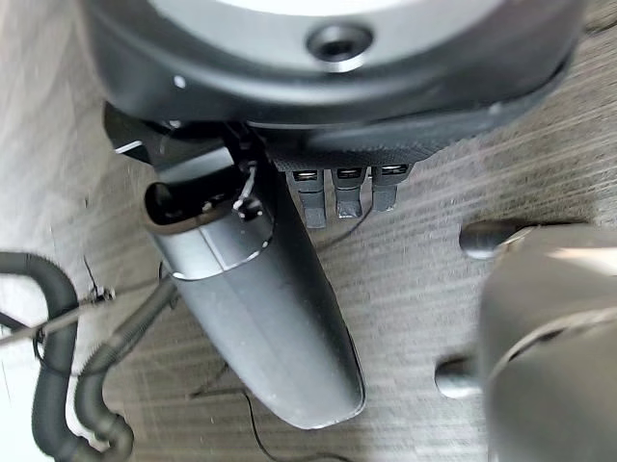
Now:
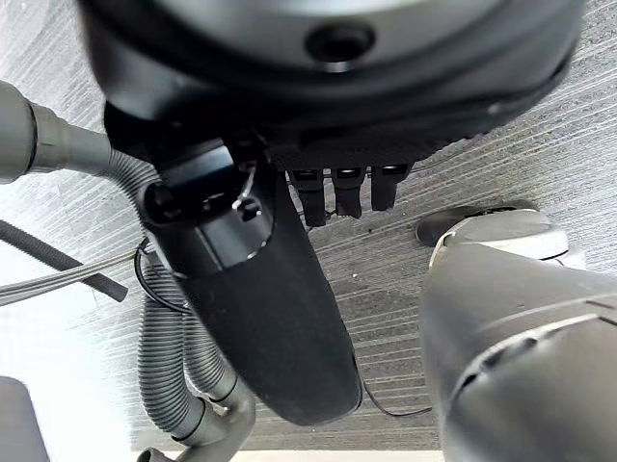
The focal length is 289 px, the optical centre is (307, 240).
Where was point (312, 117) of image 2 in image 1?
on the gripper
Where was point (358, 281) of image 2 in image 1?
hidden
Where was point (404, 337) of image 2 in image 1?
hidden
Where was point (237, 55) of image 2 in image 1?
on the gripper
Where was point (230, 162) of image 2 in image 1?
on the gripper
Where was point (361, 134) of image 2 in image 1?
on the gripper
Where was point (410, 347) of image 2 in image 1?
hidden
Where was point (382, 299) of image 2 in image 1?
hidden
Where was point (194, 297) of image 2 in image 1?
on the gripper
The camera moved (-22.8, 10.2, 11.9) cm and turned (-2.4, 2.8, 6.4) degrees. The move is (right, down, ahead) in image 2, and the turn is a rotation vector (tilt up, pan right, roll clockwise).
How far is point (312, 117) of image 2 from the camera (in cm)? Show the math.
Same point in image 1: it moves with the camera, so can't triangulate
Depth ≈ 5.8 cm
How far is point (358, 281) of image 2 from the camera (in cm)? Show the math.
Same point in image 1: hidden, so can't triangulate
Depth ≈ 67.7 cm
